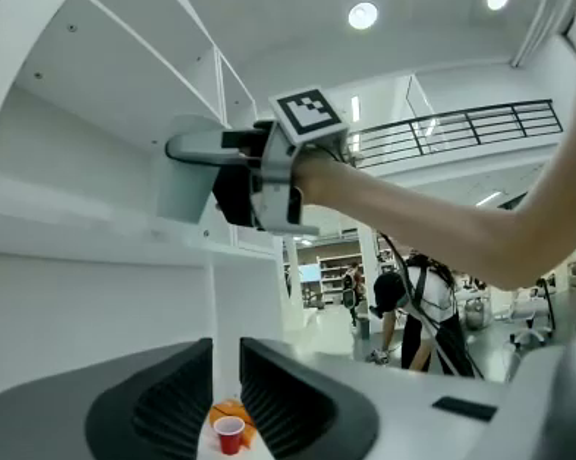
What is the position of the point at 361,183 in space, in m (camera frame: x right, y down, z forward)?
(0.083, -0.051, 0.254)

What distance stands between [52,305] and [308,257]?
19.436 ft

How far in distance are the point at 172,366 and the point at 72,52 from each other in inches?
17.93

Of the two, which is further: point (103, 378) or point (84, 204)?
point (84, 204)

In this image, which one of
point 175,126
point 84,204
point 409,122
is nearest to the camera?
point 175,126

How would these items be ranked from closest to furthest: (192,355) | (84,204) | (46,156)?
(192,355) → (46,156) → (84,204)

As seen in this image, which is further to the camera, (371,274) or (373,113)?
(373,113)

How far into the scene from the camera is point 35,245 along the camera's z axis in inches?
6.03

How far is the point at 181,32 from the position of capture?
45.1 centimetres

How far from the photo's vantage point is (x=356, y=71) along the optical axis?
430.4 cm

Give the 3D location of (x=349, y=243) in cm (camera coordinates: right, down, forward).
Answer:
(158.4, 35.3, 585.6)

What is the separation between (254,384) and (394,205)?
0.770 ft

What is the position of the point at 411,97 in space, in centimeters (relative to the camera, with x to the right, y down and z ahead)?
(329.5, -327.3, 515.4)

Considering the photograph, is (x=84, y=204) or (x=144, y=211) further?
(x=144, y=211)

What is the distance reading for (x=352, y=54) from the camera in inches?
163.85

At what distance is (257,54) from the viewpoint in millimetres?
3949

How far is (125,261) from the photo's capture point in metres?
0.364

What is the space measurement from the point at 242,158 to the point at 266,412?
20.9 cm

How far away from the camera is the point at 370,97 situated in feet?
16.769

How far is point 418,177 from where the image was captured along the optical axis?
12.710 ft

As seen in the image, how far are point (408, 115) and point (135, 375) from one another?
6.858 meters

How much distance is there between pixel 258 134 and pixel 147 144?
0.437 m

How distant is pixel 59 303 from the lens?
0.238 m
